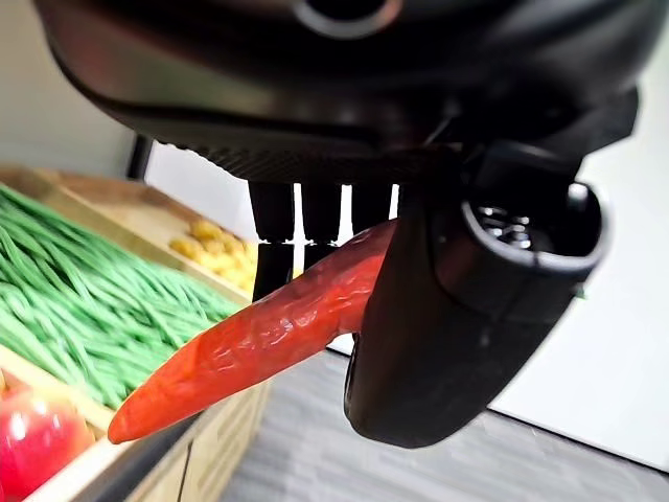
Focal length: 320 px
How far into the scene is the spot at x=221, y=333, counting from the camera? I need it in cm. About 9.9 centimetres
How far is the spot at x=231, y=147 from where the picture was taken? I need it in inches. About 2.4 inches
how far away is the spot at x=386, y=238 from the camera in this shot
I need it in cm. About 10.0 centimetres
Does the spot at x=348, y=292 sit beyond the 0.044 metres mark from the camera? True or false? True
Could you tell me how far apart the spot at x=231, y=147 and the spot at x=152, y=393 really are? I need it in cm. About 8.3 centimetres
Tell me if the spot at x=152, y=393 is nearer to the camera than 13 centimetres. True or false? True
